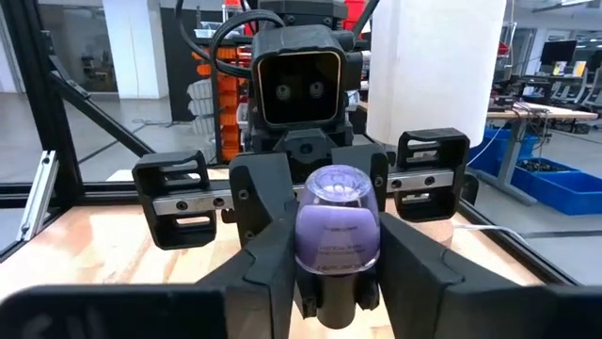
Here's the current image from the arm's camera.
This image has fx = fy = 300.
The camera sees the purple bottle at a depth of 8 centimeters.
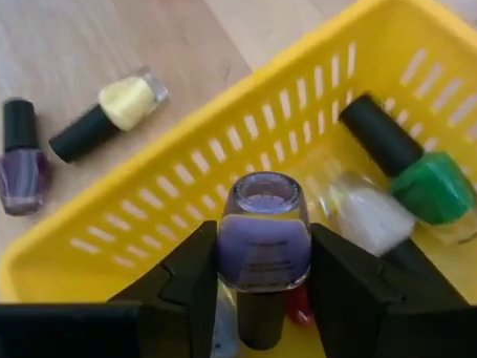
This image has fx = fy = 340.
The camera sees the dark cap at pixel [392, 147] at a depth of 12 centimeters.
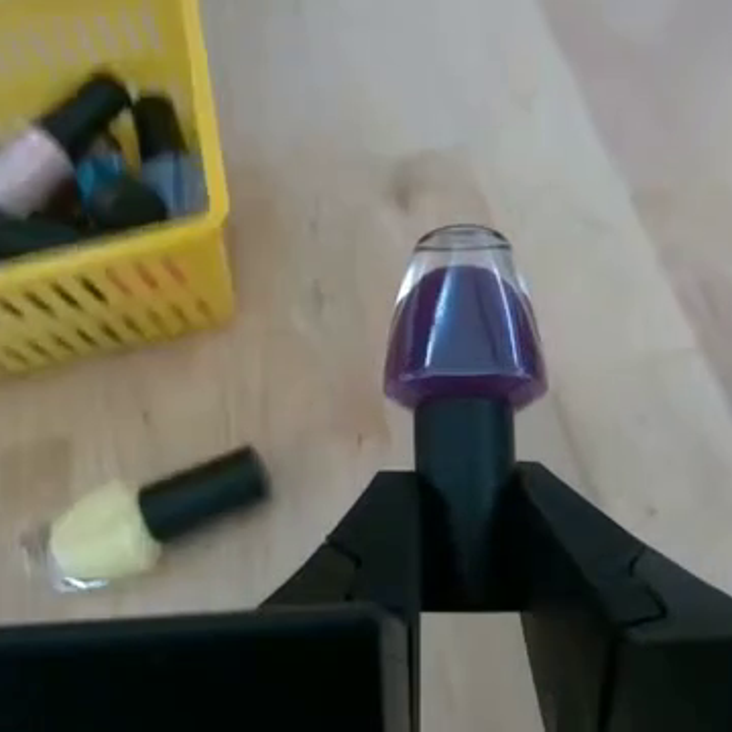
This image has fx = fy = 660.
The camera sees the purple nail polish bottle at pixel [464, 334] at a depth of 10 centimeters.
